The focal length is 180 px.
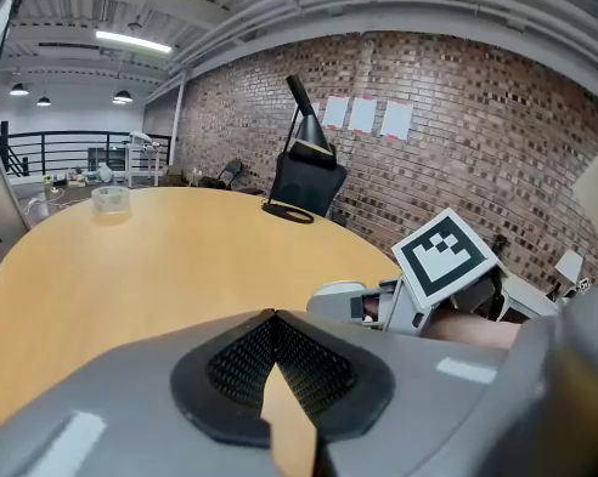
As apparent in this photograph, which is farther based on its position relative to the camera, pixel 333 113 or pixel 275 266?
pixel 333 113

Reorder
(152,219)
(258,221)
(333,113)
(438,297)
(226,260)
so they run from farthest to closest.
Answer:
(333,113)
(258,221)
(152,219)
(226,260)
(438,297)

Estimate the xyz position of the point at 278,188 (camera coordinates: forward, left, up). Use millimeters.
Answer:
(1348, 148, 379)

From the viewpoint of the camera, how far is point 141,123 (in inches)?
143.91

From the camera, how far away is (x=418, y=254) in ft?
0.473

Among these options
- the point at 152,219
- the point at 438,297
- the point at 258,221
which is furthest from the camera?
the point at 258,221

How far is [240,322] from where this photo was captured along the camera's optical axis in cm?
9.4

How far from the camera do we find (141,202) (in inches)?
18.14

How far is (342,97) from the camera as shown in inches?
55.74

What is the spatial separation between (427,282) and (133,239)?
47.7cm

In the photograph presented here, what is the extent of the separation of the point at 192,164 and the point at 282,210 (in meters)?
3.400

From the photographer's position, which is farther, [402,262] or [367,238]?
[367,238]

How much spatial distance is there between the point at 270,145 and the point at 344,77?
1.087m

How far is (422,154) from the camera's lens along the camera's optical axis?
3.962ft

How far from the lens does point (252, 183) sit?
225.9 cm

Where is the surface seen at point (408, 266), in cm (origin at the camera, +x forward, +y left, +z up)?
(14.5, -9.2, -2.4)

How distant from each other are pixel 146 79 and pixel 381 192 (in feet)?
21.297

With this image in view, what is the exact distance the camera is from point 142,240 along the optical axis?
0.304m

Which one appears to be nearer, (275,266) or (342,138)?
(275,266)

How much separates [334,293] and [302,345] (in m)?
0.114

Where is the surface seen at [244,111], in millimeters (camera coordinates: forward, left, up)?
(2097, 706, 1756)

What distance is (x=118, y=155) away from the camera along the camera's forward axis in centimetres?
251.4

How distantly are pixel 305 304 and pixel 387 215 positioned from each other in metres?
1.392
